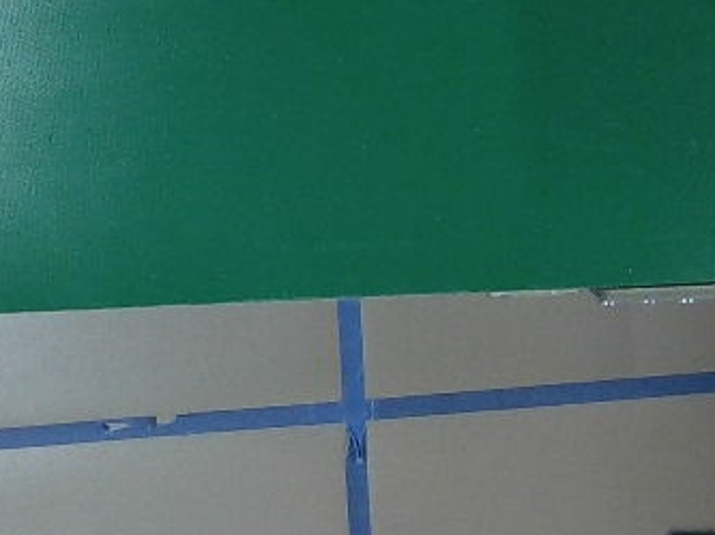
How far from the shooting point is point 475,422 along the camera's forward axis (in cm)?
45.5

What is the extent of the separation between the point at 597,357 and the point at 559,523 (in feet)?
0.266

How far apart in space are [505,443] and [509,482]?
1.9cm

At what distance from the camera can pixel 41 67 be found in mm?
329

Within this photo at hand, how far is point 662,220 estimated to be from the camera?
36.0 cm

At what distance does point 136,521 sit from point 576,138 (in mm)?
260

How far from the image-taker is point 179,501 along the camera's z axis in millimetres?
454

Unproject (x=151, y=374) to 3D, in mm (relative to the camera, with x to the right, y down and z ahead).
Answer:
(-90, 47, 435)

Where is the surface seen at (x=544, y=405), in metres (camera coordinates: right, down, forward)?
(0.082, 0.060, 0.455)

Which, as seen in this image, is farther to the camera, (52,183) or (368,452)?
(368,452)

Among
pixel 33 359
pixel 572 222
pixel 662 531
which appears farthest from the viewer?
pixel 662 531

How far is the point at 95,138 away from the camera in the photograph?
33.7 cm

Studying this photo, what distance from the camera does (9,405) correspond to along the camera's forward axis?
17.08 inches

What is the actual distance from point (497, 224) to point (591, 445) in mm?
154

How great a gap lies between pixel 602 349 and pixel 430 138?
0.155 m

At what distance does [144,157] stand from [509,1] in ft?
0.443

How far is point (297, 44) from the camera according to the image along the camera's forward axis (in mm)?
333

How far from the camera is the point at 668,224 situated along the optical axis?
1.184 feet

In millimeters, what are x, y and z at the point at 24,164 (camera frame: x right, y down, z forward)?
(-115, -35, 337)

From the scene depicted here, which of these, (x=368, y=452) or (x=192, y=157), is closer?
(x=192, y=157)

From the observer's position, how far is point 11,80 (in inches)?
12.95

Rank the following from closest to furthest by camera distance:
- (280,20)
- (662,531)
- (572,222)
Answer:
(280,20) < (572,222) < (662,531)
